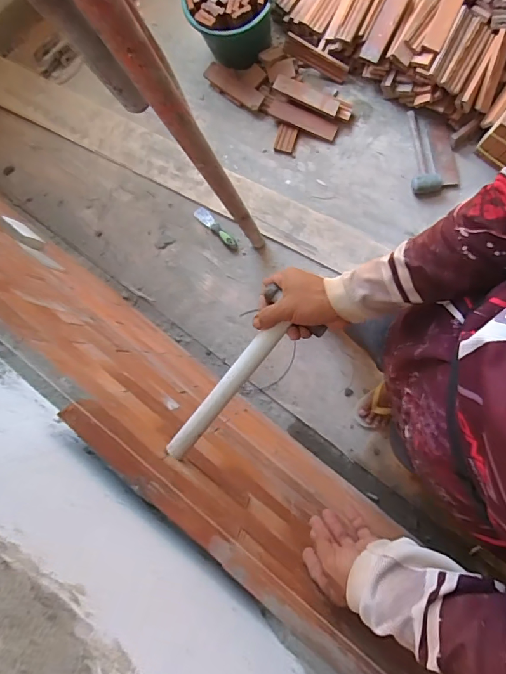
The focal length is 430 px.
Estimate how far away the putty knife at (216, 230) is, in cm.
139.6
